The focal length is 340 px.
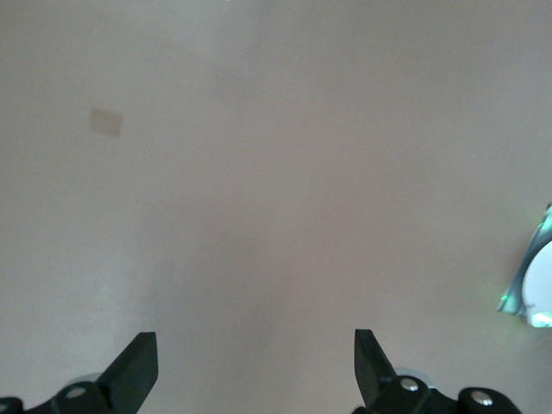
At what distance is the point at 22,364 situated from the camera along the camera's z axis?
0.37 metres

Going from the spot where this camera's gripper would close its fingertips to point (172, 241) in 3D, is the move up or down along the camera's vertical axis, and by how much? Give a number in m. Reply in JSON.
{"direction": "up", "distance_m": 0.027}

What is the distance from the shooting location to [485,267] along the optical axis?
524 mm

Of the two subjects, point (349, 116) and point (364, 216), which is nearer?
point (349, 116)

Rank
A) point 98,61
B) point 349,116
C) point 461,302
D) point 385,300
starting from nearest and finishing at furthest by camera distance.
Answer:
point 98,61 → point 349,116 → point 385,300 → point 461,302

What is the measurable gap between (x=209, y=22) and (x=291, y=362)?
435mm

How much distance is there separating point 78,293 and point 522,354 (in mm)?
724

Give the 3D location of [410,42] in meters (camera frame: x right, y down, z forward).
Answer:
(0.161, -0.204, 0.402)

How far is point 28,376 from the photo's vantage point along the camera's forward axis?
0.38 meters

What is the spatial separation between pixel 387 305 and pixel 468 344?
0.629 feet

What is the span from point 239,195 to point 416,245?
0.27 m

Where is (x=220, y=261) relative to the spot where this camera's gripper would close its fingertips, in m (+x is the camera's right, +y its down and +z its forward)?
(-0.060, -0.001, 0.240)

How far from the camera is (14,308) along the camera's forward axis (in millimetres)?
355

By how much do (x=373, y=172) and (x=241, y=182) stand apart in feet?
0.56

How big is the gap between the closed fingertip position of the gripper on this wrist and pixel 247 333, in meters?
0.29

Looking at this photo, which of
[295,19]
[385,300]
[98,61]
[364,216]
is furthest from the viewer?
[385,300]

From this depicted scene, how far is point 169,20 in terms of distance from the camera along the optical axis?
1.081 ft

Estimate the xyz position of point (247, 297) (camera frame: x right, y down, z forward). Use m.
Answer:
(-0.039, 0.111, 0.426)

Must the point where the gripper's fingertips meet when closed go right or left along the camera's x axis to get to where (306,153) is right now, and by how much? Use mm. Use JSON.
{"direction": "right", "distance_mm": 44}

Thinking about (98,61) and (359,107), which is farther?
(359,107)

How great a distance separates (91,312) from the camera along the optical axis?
37.8 centimetres

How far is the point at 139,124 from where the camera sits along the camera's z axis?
345 mm

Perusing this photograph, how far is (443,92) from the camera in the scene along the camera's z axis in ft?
1.41

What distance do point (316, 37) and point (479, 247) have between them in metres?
0.39

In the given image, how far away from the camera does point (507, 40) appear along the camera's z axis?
1.434ft

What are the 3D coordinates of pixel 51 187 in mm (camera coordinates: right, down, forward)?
(-231, -24, 337)

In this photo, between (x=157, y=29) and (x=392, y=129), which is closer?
(x=157, y=29)
